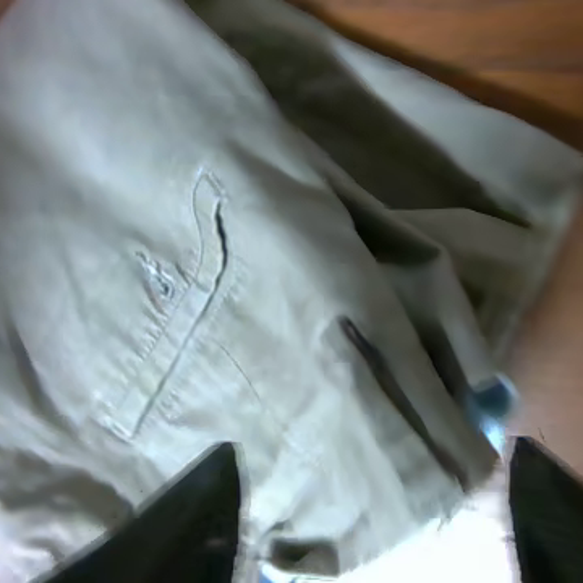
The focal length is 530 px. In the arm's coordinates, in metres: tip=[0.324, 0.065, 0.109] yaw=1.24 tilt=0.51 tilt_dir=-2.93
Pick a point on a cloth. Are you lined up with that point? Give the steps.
Cloth: pixel (237, 229)
Spot straight below the gripper: (433, 405)
Error right in the image ≈ -0.070 m
Error up in the image ≈ 0.055 m
Image right, in the arm's axes = (cos(yaw), sin(yaw)) = (cos(1.24), sin(1.24)) = (0.325, 0.946)
Image up, in the arm's axes = (-sin(yaw), cos(yaw)) = (-0.946, 0.325)
Move = error right × image right + error up × image up = -0.070 × (0.325, 0.946) + 0.055 × (-0.946, 0.325) = (-0.075, -0.048) m
New position = tip + move = (0.324, 0.065) + (-0.075, -0.048) = (0.249, 0.017) m
Length of the move = √((-0.075)² + (-0.048)²) = 0.089 m
Lined up (within 0.02 m)? 0.089 ≥ 0.02, so no
